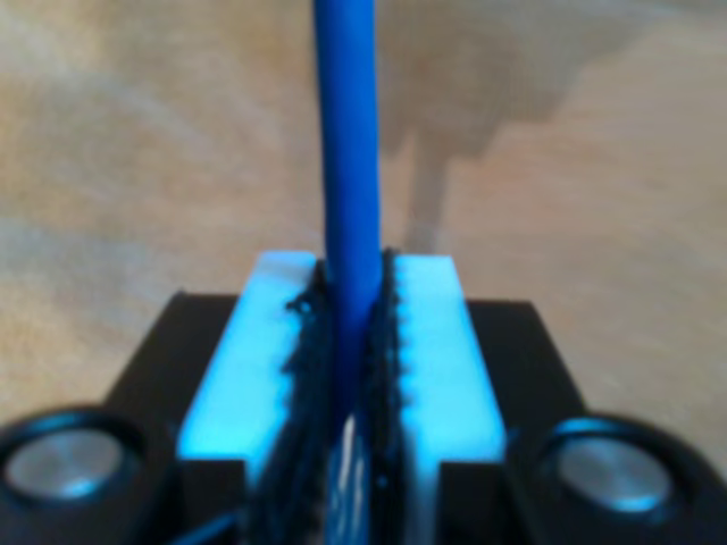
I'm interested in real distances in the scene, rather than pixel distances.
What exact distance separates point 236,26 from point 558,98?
0.08m

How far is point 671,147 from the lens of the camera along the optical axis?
16.7 cm

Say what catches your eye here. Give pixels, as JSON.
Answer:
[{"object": "cable", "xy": [347, 148]}]

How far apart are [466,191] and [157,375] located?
4.54 inches

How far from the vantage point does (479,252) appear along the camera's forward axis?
0.608 ft

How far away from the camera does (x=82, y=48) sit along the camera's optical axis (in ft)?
0.55

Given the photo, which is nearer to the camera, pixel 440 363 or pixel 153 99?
pixel 440 363

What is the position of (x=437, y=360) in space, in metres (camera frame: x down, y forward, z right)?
(0.011, 0.081, 0.008)

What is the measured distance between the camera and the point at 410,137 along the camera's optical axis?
0.562 feet

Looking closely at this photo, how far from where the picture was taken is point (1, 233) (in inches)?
7.67

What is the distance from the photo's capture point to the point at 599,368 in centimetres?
20.1

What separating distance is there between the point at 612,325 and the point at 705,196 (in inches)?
1.68

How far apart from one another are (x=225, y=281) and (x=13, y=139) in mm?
65

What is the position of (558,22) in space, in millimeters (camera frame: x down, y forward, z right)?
(-55, 155, 41)

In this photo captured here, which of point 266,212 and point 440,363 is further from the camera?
point 266,212

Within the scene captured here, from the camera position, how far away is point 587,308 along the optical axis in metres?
0.19

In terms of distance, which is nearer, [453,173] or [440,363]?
[440,363]

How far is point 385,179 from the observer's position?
177mm
